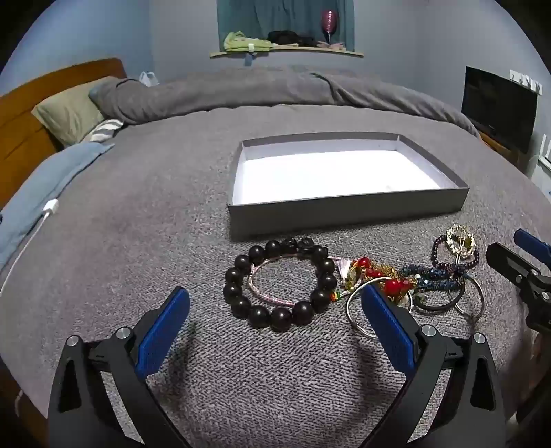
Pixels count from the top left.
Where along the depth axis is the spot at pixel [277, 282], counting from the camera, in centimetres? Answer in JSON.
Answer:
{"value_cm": 15.8}
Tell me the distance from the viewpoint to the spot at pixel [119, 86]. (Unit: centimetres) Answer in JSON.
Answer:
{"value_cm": 66.8}
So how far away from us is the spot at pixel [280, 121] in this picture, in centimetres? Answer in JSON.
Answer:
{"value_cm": 50.9}
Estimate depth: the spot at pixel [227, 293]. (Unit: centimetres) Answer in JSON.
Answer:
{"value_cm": 14.4}
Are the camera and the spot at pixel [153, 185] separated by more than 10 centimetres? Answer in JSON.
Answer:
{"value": true}
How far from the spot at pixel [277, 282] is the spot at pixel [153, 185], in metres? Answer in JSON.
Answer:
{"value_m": 0.270}
